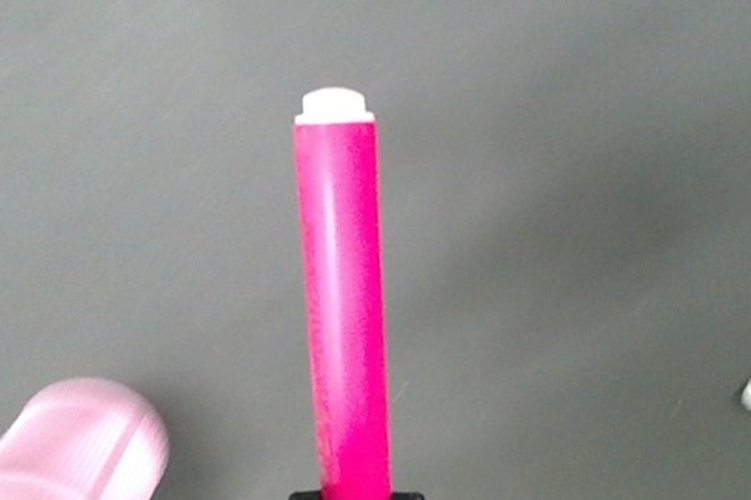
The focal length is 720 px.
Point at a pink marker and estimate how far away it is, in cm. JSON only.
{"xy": [333, 129], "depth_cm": 13.0}
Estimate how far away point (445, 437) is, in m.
0.411
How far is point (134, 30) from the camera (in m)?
0.330
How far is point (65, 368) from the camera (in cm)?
38.0
